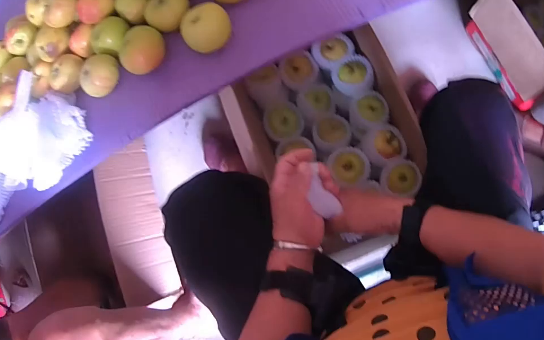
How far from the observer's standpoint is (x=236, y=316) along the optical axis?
431mm

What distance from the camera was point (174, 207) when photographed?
44.1cm

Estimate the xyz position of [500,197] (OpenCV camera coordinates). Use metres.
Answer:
(0.258, 0.029, 0.331)

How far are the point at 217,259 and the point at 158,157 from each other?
1.815ft

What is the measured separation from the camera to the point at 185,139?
915 millimetres

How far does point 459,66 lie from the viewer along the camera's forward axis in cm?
78.7

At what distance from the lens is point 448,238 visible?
33.7cm

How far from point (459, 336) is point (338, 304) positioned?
0.186 m

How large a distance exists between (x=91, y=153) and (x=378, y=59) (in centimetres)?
51.8

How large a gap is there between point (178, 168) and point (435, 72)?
2.372 feet

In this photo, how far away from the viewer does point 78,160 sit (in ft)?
1.542

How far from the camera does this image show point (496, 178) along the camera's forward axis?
1.097ft

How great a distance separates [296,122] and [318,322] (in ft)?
1.551

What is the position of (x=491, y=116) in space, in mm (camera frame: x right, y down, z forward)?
(260, -67, 351)

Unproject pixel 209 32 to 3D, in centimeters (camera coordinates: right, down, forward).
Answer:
(-8.1, -17.1, 40.5)

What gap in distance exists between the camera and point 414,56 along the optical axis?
814 millimetres

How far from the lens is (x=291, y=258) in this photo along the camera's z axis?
1.267ft
